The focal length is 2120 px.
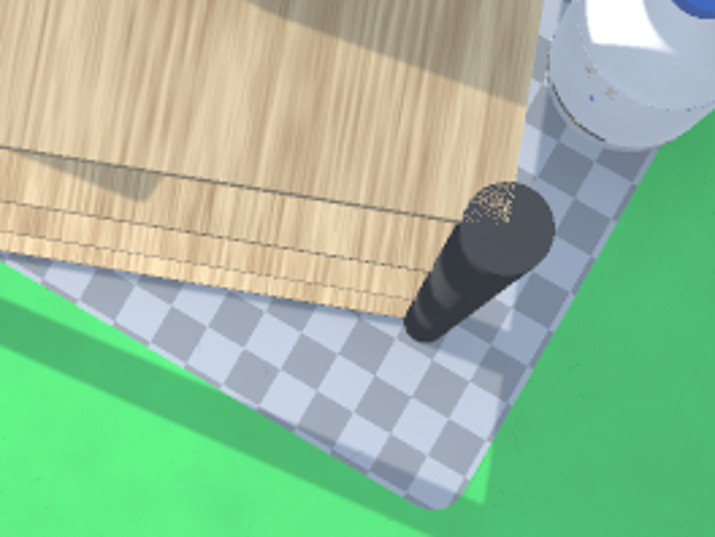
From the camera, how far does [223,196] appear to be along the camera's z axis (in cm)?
53.6

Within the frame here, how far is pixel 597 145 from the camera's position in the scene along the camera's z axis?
2.789 feet

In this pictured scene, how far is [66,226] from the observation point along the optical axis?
2.257 feet

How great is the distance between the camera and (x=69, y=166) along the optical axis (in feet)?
1.759

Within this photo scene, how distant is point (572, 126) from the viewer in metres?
0.845

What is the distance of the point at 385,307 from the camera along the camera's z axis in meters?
0.839

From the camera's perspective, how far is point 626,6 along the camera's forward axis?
0.686 meters

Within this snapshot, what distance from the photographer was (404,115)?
15.11 inches
